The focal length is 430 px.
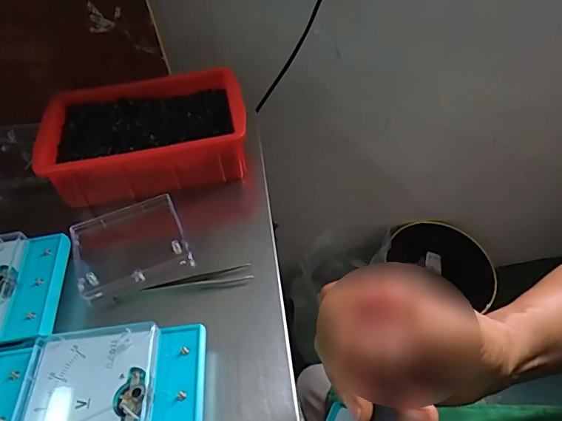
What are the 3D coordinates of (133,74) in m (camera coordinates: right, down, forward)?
(-0.163, -0.151, 0.476)

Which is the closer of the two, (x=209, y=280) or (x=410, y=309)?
(x=410, y=309)

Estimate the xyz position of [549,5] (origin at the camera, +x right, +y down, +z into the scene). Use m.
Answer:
(0.369, -0.281, 0.590)

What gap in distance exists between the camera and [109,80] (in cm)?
47.7

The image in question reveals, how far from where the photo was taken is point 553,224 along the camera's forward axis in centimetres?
103.2

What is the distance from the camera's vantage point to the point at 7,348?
0.306m

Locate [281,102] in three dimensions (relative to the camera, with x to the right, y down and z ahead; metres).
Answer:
(0.001, -0.176, 0.698)

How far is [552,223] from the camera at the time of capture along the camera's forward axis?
3.366 ft

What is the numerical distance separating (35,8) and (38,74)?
0.238ft

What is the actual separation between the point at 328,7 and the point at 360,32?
53mm

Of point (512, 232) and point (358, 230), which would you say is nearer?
point (358, 230)

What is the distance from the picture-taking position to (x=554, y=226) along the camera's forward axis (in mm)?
1041

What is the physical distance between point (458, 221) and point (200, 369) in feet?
2.646

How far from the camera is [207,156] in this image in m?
0.419

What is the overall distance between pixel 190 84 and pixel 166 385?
33.1cm

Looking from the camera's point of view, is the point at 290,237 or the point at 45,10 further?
the point at 290,237

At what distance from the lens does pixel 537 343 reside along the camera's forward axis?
26.9 cm

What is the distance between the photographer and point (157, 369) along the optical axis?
292 millimetres

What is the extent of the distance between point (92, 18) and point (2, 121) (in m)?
0.179

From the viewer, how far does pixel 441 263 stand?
103.7 cm

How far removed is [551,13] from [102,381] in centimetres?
71.6

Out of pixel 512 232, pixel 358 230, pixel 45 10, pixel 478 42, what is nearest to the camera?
pixel 45 10

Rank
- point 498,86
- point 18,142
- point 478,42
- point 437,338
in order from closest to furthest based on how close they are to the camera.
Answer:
point 437,338 → point 18,142 → point 478,42 → point 498,86
